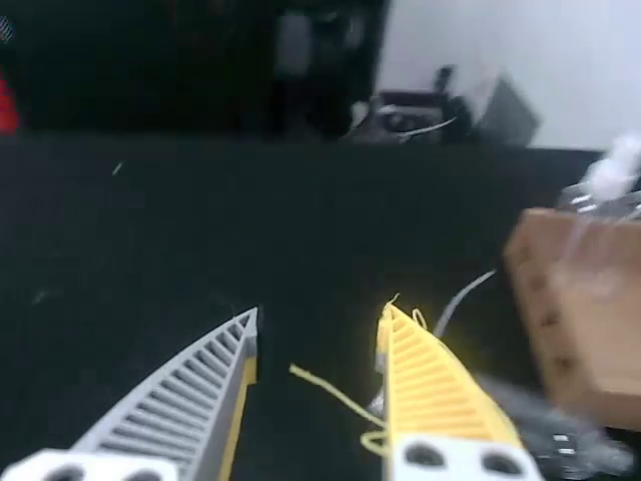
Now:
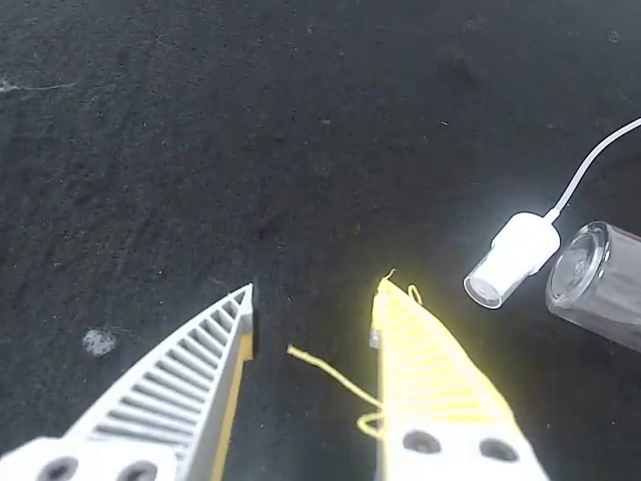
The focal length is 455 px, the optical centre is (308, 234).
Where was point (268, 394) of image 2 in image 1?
out of view
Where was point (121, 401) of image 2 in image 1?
on the gripper
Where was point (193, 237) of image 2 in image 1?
hidden
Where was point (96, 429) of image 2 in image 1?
on the gripper
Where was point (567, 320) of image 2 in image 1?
hidden
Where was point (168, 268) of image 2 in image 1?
hidden
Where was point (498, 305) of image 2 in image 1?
hidden
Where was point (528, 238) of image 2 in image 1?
hidden
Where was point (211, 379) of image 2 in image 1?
on the gripper
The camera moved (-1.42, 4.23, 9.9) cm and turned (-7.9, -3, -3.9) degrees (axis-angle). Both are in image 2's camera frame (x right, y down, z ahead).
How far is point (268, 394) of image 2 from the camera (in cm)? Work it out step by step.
Same point in image 1: out of view, so can't triangulate
Estimated depth ≈ 16.9 cm
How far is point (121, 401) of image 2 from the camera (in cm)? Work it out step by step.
Same point in image 1: it moves with the camera, so can't triangulate
Estimated depth ≈ 8.2 cm
